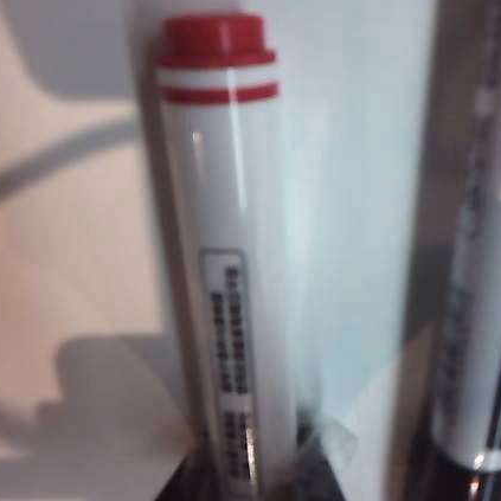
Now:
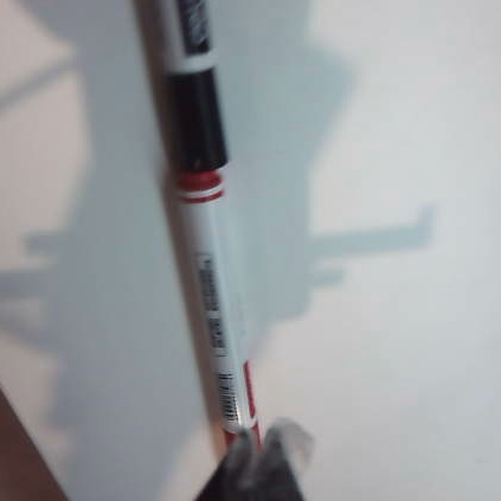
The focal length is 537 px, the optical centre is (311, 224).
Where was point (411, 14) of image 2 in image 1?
out of view
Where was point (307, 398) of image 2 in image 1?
out of view
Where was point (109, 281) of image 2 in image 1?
out of view
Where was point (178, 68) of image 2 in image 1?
[467, 459]
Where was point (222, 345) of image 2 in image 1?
out of view
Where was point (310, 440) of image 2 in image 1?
out of view
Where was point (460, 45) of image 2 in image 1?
out of view
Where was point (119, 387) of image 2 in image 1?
out of view
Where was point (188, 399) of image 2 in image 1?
out of view
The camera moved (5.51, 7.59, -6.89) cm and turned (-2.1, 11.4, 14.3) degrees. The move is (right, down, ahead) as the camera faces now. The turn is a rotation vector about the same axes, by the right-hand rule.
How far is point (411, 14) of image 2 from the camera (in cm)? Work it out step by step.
Same point in image 1: out of view, so can't triangulate
Depth ≈ 18.7 cm
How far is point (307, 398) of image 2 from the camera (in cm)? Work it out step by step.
Same point in image 1: out of view, so can't triangulate
Depth ≈ 24.7 cm
